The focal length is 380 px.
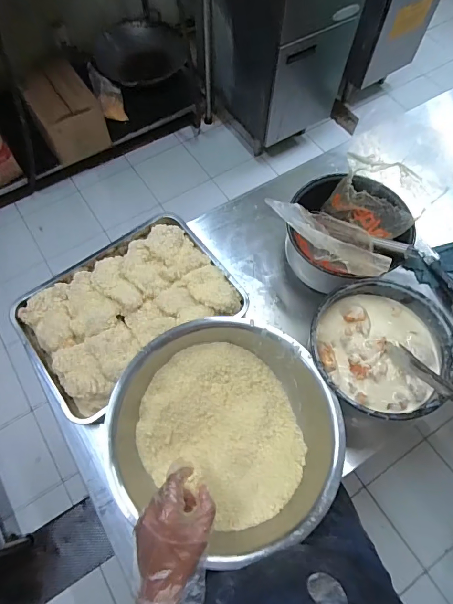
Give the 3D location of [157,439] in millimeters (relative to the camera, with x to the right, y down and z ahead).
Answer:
(-114, 227, 621)

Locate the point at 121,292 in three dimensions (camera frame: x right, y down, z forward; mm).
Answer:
(-193, -17, 695)

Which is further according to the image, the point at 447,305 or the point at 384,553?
the point at 384,553

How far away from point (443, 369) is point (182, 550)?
475mm

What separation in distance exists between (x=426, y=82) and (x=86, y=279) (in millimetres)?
2206

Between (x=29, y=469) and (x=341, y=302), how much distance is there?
1223 mm

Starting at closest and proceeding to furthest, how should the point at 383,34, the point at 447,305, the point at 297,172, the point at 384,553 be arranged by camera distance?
the point at 447,305, the point at 297,172, the point at 384,553, the point at 383,34

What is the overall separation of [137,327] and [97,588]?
101.4cm

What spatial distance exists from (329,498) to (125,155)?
1.79 m

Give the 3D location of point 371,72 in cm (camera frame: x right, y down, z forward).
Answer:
(71.3, -112.8, 191.1)

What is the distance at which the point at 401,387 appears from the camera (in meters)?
0.62

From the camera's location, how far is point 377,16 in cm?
167.8

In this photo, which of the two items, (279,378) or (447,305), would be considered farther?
(447,305)

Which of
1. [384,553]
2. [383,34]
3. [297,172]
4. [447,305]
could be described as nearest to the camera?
[447,305]

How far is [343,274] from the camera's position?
2.169 ft

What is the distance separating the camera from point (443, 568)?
4.064 feet

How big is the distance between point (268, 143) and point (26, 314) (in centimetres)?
138.4

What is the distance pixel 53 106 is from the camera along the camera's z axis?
1560 mm

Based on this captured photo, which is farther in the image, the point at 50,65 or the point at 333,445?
the point at 50,65

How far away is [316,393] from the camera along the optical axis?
23.89 inches

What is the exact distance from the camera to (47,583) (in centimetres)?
115.8

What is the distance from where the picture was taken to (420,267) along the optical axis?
0.80 metres

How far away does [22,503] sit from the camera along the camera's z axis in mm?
1227
